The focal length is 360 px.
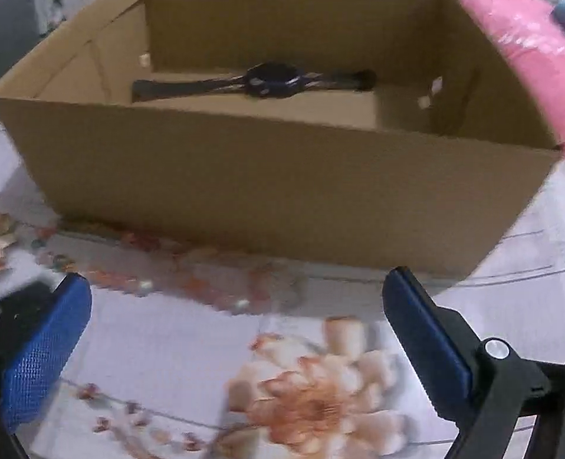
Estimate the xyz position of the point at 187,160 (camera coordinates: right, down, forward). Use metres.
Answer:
(-0.045, -0.032, 0.166)

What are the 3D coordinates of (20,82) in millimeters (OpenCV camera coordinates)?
(-163, -87, 169)

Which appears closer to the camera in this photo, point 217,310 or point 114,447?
point 114,447

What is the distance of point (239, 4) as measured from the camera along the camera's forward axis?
0.286m

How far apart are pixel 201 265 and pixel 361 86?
235mm

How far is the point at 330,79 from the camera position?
1.099ft

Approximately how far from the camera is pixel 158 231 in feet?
0.758

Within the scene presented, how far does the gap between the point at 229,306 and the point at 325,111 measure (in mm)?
199

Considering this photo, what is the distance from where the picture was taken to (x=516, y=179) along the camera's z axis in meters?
0.143

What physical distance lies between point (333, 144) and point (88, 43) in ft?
0.718

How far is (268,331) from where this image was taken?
0.685 feet

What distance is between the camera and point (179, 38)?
1.041 ft

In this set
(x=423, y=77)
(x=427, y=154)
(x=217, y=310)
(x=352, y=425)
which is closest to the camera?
(x=427, y=154)

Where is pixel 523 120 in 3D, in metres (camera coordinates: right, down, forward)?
(0.136, -0.053, 0.162)

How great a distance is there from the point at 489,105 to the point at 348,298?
15.4 cm

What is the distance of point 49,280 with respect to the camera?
8.48 inches

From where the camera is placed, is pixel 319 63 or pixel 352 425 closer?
pixel 352 425

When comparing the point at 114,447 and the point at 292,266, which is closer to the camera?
the point at 114,447

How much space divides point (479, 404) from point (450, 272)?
176 millimetres

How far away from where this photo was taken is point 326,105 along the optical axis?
1.062 ft

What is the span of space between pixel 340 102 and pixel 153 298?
0.788 feet

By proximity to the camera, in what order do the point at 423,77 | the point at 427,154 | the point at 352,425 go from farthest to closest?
the point at 423,77
the point at 352,425
the point at 427,154

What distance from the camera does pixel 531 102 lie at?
0.501ft
